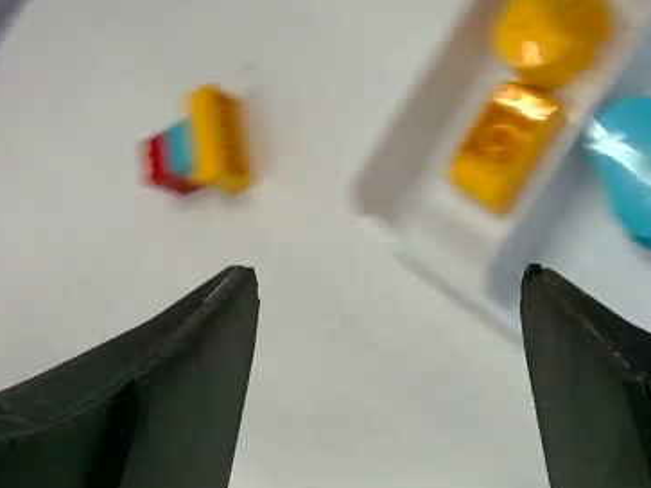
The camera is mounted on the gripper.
Prompt: camera to the surface at (248, 483) distance pls
Round it.
Response: About 15 in

Prompt: Distance of the surface at (300, 156) relative to the surface at (61, 29)? Round it.
Response: About 11 in

Prompt: Please determine how far apart the surface at (248, 483) and the surface at (359, 458) are. Round it.
Response: About 3 in

